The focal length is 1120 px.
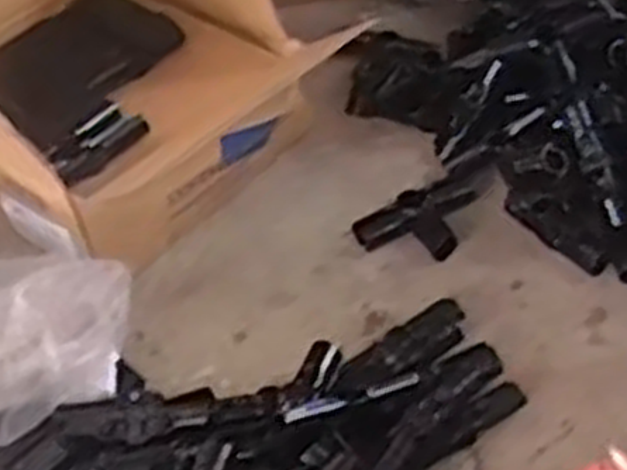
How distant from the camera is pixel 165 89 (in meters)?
1.228

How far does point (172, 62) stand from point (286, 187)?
0.641 feet

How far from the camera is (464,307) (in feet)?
3.581

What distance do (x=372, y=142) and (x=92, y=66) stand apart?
0.320 metres

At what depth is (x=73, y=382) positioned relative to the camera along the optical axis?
3.450 feet

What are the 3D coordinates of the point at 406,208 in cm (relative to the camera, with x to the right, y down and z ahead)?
(9.7, -2.7, 115.6)

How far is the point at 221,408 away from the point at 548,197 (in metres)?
0.372

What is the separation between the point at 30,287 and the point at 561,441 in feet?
1.605

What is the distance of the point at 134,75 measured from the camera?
128.5 cm

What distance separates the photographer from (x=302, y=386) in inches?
39.84

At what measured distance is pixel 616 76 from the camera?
1.145 m

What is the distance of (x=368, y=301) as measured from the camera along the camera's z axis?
112.3 centimetres

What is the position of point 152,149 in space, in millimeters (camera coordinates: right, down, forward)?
(-154, -86, 1154)

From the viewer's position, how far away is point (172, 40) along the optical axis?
4.311ft

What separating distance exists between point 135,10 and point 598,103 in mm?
543

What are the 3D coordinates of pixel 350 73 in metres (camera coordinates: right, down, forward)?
(0.046, -0.197, 1.366)

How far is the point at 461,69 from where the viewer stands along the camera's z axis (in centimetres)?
122.5
